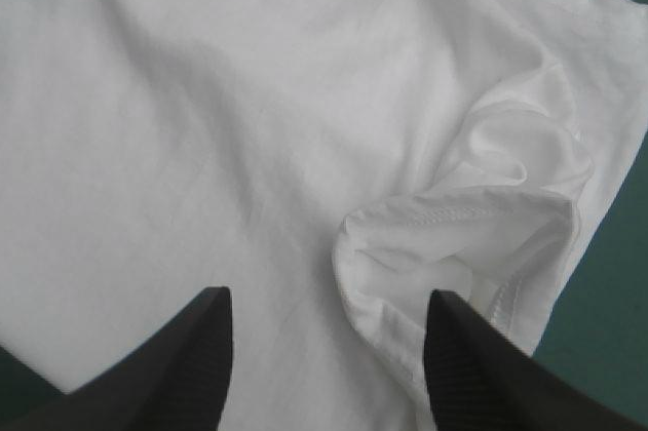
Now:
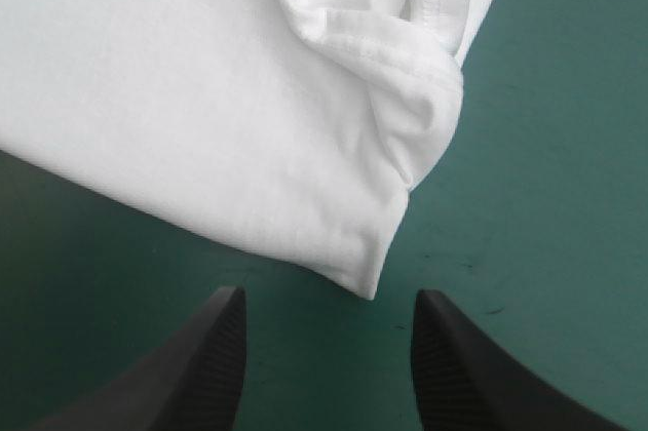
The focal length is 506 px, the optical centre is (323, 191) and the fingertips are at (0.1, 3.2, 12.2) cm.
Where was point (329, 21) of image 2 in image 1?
[384, 318]
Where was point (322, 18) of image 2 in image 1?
[378, 314]
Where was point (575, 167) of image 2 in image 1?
out of view
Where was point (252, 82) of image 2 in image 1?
[297, 349]
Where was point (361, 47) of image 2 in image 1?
[415, 372]
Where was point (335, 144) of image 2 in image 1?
out of view
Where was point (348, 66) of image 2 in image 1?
[399, 381]
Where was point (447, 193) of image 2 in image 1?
out of view
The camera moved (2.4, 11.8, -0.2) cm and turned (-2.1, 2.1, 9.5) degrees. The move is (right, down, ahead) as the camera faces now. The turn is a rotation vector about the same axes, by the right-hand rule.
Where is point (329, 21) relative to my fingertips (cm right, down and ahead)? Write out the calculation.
Match in image 1: (384, 318)
Lens distortion: small
With the camera's turn undone = (384, 318) rotated by (2.1, -2.1, -9.5) degrees = (383, 288)
Disparity in y = 288 - 21 = 267 px
Pixels from centre = 288 - 191 = 97 px
Depth = (focal length * move down - pixels from centre * move ahead) / disparity = (506 * 11.8 - 97 * (-0.2)) / 267 = (5970.8 - (-19.4)) / 267 = 5990.2 / 267 = 22.4 cm
Right of the camera = (x - centre x) * depth / focal length = (329 - 323) * 22.4 / 506 = 0.3 cm
Down from the camera = (y - centre y) * depth / focal length = (21 - 191) * 22.4 / 506 = -7.5 cm
From the fingertips = (right, down, depth) - fingertips = (0.3, -7.5, 22.4) - (0.1, 3.2, 12.2) = (0.2, -10.7, 10.2) cm
Would closing now pinch that exact spot? no
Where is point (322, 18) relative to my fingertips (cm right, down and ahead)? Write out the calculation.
Match in image 1: (378, 314)
Lens distortion: small
With the camera's turn undone = (378, 314) rotated by (2.1, -2.1, -9.5) degrees = (377, 285)
Disparity in y = 285 - 18 = 267 px
Pixels from centre = 285 - 191 = 94 px
Depth = (focal length * move down - pixels from centre * move ahead) / disparity = (506 * 11.8 - 94 * (-0.2)) / 267 = (5970.8 - (-18.8)) / 267 = 5989.6 / 267 = 22.4 cm
Right of the camera = (x - centre x) * depth / focal length = (322 - 323) * 22.4 / 506 = 0.0 cm
Down from the camera = (y - centre y) * depth / focal length = (18 - 191) * 22.4 / 506 = -7.7 cm
From the fingertips = (right, down, depth) - fingertips = (0.0, -7.7, 22.4) - (0.1, 3.2, 12.2) = (-0.1, -10.9, 10.2) cm
Would closing now pinch that exact spot? no
